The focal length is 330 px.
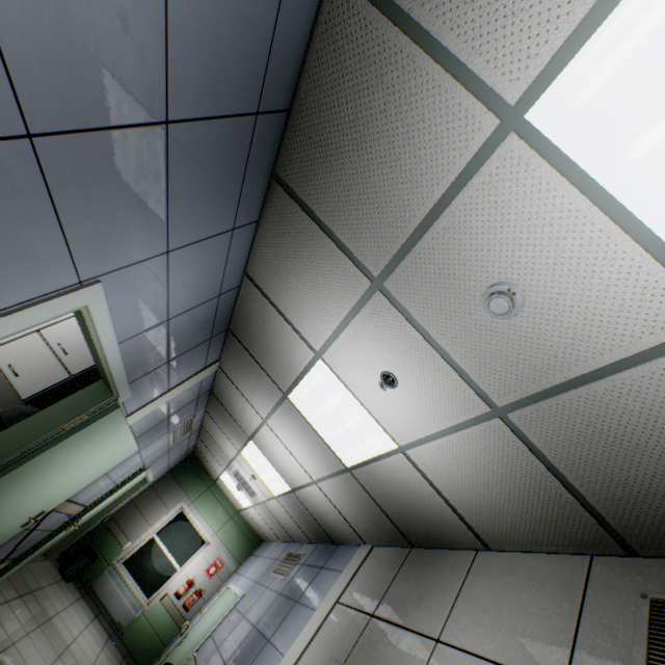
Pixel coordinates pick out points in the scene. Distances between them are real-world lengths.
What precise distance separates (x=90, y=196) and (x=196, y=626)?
8569 mm

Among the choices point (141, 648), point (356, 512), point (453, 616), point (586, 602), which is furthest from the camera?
point (141, 648)

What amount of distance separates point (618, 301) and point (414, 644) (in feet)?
8.59

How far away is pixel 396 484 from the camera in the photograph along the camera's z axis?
9.70 feet

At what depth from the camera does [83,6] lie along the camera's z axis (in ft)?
3.16

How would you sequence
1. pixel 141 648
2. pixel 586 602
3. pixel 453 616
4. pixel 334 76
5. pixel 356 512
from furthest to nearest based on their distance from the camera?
pixel 141 648, pixel 356 512, pixel 453 616, pixel 586 602, pixel 334 76

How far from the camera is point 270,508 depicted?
6.43m

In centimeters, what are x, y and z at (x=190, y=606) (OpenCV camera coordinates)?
(-320, 619, 751)

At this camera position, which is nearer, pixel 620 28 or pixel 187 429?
pixel 620 28

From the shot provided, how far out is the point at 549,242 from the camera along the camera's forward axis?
1317mm

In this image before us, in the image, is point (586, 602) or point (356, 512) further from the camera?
point (356, 512)

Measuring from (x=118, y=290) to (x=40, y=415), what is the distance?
5.46 ft

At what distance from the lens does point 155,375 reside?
3.36 metres

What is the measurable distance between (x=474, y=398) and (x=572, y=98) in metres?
1.43

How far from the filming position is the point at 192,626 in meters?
6.91

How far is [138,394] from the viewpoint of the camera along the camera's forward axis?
11.3 feet

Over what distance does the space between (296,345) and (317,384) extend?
41 centimetres

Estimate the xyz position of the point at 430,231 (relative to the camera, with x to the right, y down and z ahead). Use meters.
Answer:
(0.48, -0.49, 1.62)

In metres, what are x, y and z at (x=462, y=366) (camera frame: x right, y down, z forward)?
(0.73, 0.19, 1.87)

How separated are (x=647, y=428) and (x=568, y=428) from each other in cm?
29

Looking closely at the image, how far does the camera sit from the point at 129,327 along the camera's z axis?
7.83 feet

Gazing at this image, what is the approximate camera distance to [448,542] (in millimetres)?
2859
